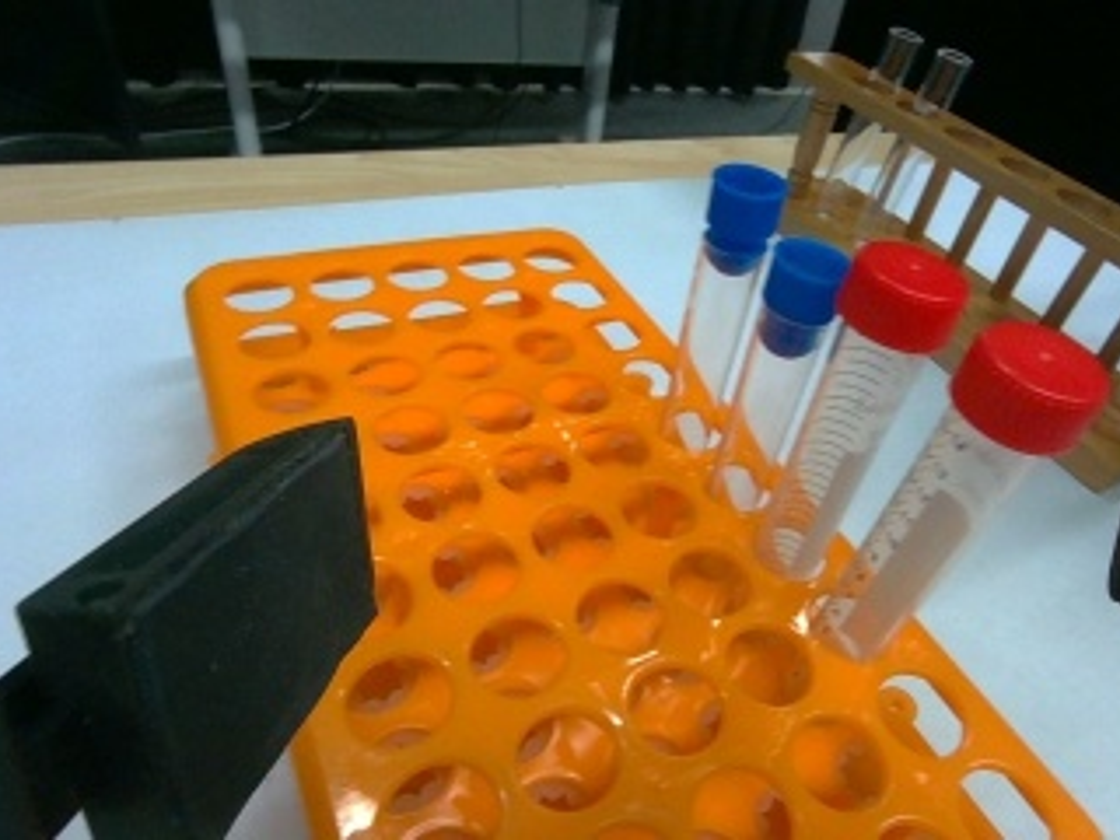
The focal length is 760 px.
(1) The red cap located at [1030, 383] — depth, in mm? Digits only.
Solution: 110
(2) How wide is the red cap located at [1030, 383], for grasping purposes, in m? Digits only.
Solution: 0.020
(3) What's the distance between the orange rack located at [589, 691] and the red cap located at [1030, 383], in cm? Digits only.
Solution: 9.4
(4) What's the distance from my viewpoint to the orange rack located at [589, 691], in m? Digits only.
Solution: 0.143
